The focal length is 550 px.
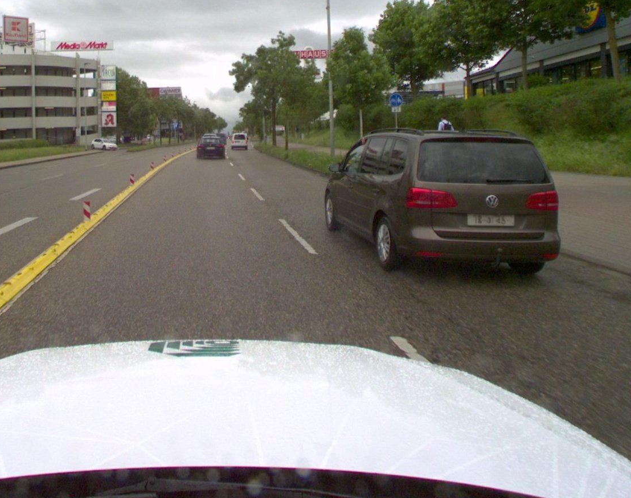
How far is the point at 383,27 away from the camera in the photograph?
48783mm

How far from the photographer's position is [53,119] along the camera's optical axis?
69.8m

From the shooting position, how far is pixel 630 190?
13.9m

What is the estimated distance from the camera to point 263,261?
6.85m

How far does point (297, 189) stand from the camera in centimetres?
1577

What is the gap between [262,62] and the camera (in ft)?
149

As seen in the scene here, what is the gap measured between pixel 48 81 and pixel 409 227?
250 ft

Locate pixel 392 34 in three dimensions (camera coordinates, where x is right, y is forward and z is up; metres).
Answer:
(6.35, 47.02, 17.88)

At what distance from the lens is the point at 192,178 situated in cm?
1899

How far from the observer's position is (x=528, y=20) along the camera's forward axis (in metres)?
31.5

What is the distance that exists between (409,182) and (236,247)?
261cm

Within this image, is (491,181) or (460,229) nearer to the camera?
(460,229)

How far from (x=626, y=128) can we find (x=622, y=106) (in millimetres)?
1750

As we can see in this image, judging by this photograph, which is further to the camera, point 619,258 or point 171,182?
point 171,182

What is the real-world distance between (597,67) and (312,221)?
4302 centimetres

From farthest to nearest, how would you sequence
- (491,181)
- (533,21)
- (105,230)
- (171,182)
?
(533,21), (171,182), (105,230), (491,181)

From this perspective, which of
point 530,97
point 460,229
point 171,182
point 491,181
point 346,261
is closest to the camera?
point 460,229

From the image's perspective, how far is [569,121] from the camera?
23.4 metres

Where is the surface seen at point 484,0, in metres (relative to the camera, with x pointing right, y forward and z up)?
(9.52, 32.60, 14.08)

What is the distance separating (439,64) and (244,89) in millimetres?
16040

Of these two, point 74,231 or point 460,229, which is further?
point 74,231

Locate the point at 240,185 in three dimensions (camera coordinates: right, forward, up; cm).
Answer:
(-233, 1667, 184)

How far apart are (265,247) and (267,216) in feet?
9.44
